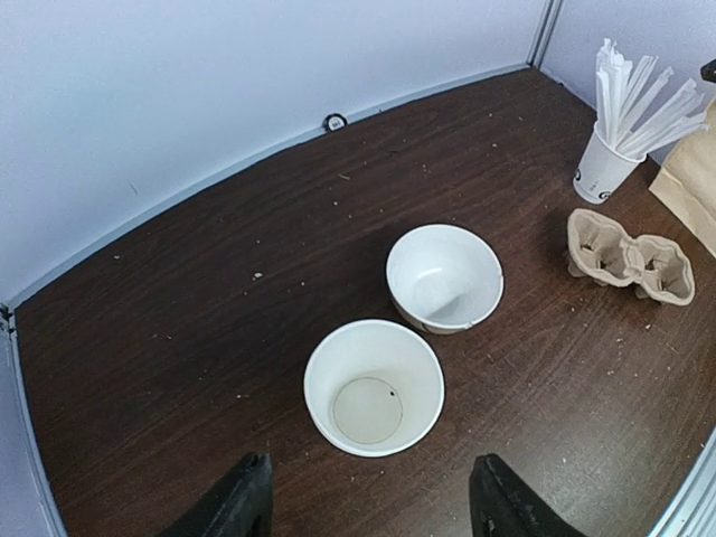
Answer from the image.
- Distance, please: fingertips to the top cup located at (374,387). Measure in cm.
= 23.8
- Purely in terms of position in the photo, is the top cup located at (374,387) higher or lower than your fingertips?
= higher
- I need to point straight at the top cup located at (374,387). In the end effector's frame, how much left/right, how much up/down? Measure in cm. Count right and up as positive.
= 0.2, -13.6
